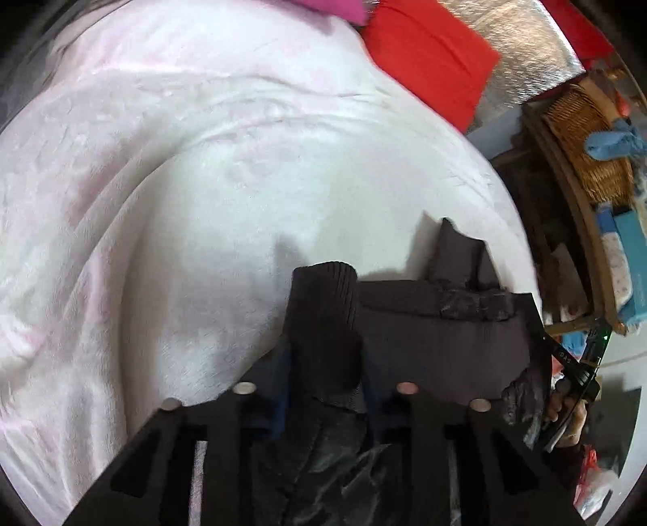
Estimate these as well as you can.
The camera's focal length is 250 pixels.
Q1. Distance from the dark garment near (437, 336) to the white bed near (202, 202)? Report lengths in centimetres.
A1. 19.7 centimeters

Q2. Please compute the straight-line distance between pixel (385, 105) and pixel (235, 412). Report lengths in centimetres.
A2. 41.4 centimeters

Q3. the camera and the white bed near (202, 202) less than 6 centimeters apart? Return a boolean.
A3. false

